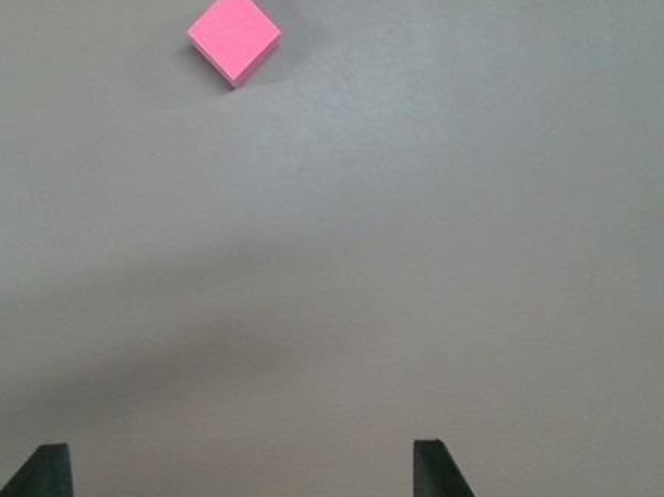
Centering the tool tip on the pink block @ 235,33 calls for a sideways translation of 28 millimeters left.
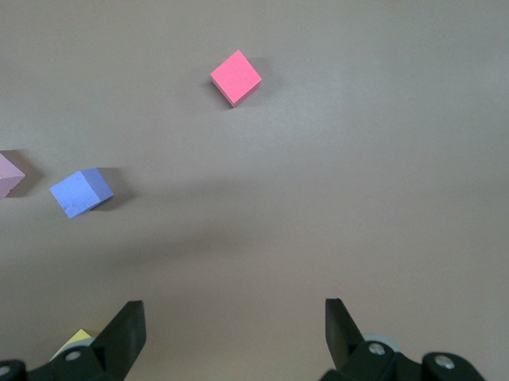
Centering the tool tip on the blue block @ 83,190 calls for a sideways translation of 268 millimeters left.
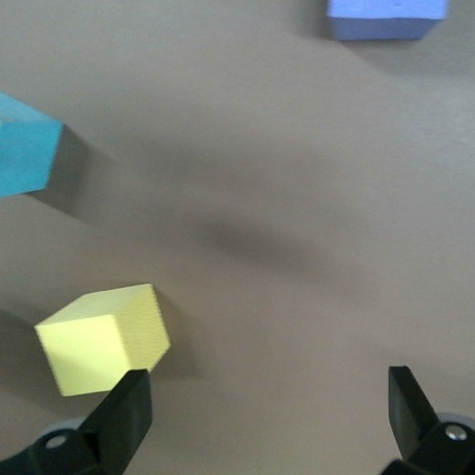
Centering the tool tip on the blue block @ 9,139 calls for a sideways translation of 185 millimeters left.
